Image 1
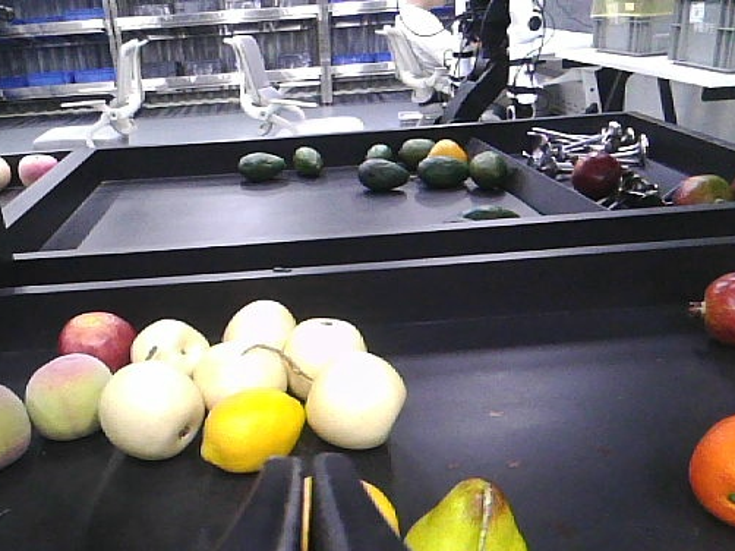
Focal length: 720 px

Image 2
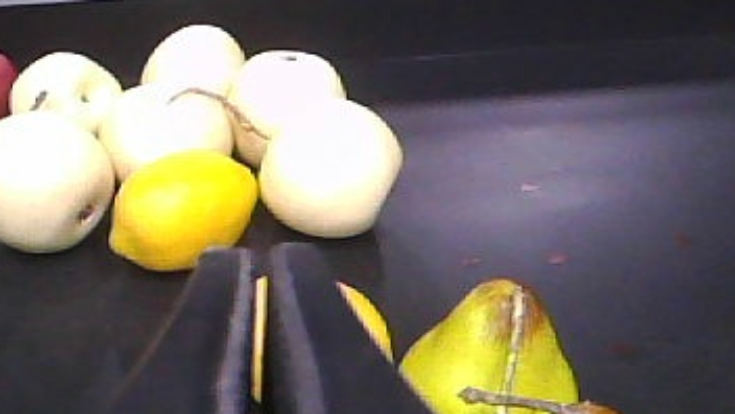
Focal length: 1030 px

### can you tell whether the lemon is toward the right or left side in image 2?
left

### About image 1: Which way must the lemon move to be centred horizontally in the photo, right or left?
right

